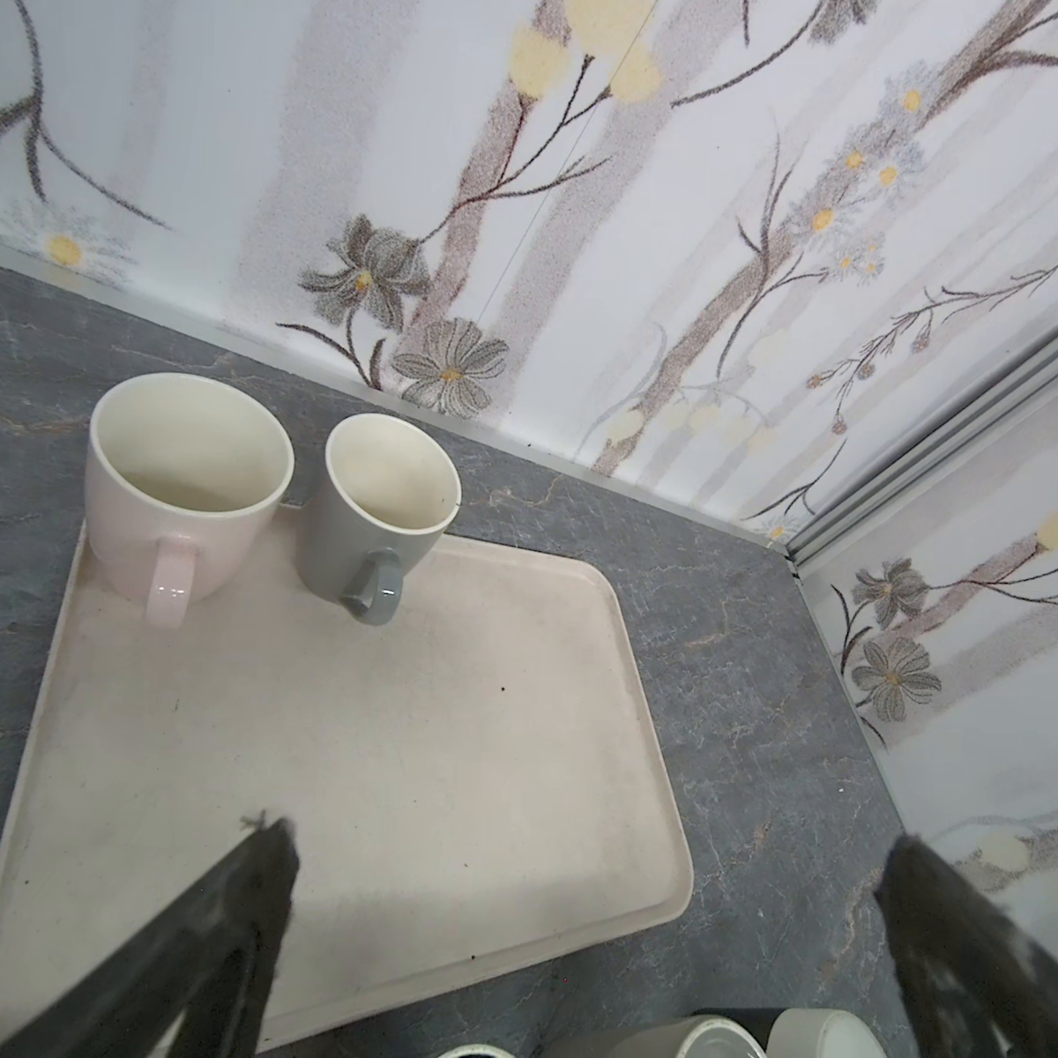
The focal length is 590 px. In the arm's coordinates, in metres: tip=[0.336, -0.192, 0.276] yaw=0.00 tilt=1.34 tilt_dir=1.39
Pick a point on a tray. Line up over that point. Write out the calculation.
Tray: pixel (451, 747)
Spot straight below the gripper: (199, 1050)
Error right in the picture ≈ 0.085 m
Error up in the picture ≈ 0.143 m
Picture right, in the arm's axes = (cos(yaw), sin(yaw)) = (cos(0.00), sin(0.00)) = (1.000, 0.000)
Picture up, in the arm's axes = (-sin(yaw), cos(yaw)) = (0.000, 1.000)
Move = error right × picture right + error up × picture up = 0.085 × (1.000, 0.000) + 0.143 × (0.000, 1.000) = (0.085, 0.143) m
Goal = tip + move = (0.336, -0.192) + (0.085, 0.143) = (0.421, -0.049) m
Distance to move = √(0.085² + 0.143²) = 0.166 m
Lined up already (within 0.02 m)? 0.166 ≥ 0.02, so no
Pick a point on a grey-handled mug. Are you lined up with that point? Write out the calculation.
Grey-handled mug: pixel (346, 560)
Spot straight below the gripper: (199, 1050)
Error right in the picture ≈ -0.021 m, after correcting for the viewing angle (in raw pixels, the point is right of the landing spot)
Error up in the picture ≈ 0.192 m
Picture right, in the arm's axes = (cos(yaw), sin(yaw)) = (cos(0.00), sin(0.00)) = (1.000, 0.000)
Picture up, in the arm's axes = (-sin(yaw), cos(yaw)) = (0.000, 1.000)
Move = error right × picture right + error up × picture up = -0.021 × (1.000, 0.000) + 0.192 × (0.000, 1.000) = (-0.021, 0.192) m
Goal = tip + move = (0.336, -0.192) + (-0.021, 0.192) = (0.315, 0.000) m
Distance to move = √((-0.021)² + 0.192²) = 0.193 m
Lined up (within 0.02 m)? 0.193 ≥ 0.02, so no
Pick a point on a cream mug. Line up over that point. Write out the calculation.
Cream mug: pixel (192, 457)
Spot straight below the gripper: (199, 1050)
Error right in the picture ≈ -0.110 m
Error up in the picture ≈ 0.212 m
Picture right, in the arm's axes = (cos(yaw), sin(yaw)) = (cos(0.00), sin(0.00)) = (1.000, 0.000)
Picture up, in the arm's axes = (-sin(yaw), cos(yaw)) = (0.000, 1.000)
Move = error right × picture right + error up × picture up = -0.110 × (1.000, 0.000) + 0.212 × (0.000, 1.000) = (-0.110, 0.212) m
Goal = tip + move = (0.336, -0.192) + (-0.110, 0.212) = (0.226, 0.020) m
Distance to move = √((-0.110)² + 0.212²) = 0.239 m
Lined up already (within 0.02 m)? 0.239 ≥ 0.02, so no
